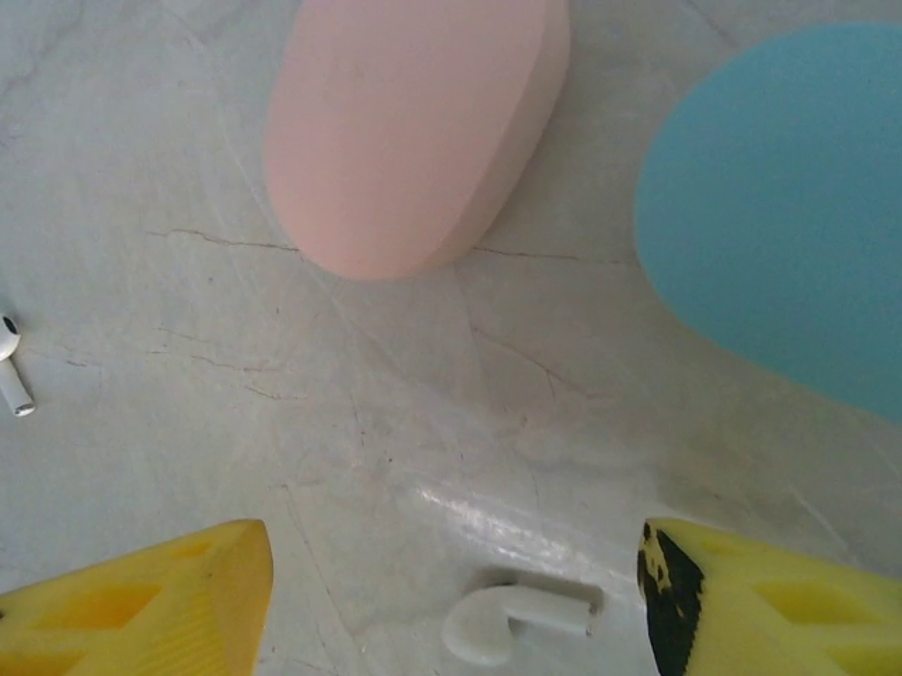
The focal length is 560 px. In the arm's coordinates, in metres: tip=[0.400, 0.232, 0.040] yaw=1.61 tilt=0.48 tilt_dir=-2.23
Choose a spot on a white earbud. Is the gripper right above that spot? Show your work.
White earbud: at (477, 634)
Spot straight below the gripper: (498, 488)
Error right in the image ~ -0.004 m
Error up in the image ~ -0.035 m
Image right, in the arm's axes = (cos(yaw), sin(yaw)) = (cos(1.61), sin(1.61)) = (-0.039, 0.999)
Image up, in the arm's axes = (-sin(yaw), cos(yaw)) = (-0.999, -0.039)
Move = error right * image right + error up * image up = -0.004 * (-0.039, 0.999) + (-0.035) * (-0.999, -0.039) = (0.035, -0.003) m
Target = tip + move = (0.400, 0.232) + (0.035, -0.003) = (0.435, 0.229) m
Length of the move = sqrt(0.035**2 + (-0.003)**2) = 0.035 m
Lined up (within 0.02 m)? 0.035 >= 0.02, so no
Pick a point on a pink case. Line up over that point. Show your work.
Pink case: at (412, 109)
Spot straight below the gripper: (498, 488)
Error right in the image ~ -0.004 m
Error up in the image ~ 0.070 m
Image right, in the arm's axes = (cos(yaw), sin(yaw)) = (cos(1.61), sin(1.61)) = (-0.039, 0.999)
Image up, in the arm's axes = (-sin(yaw), cos(yaw)) = (-0.999, -0.039)
Move = error right * image right + error up * image up = -0.004 * (-0.039, 0.999) + 0.070 * (-0.999, -0.039) = (-0.070, -0.007) m
Target = tip + move = (0.400, 0.232) + (-0.070, -0.007) = (0.330, 0.225) m
Length of the move = sqrt((-0.070)**2 + (-0.007)**2) = 0.070 m
Lined up to begin with (within 0.02 m)? 0.070 >= 0.02, so no
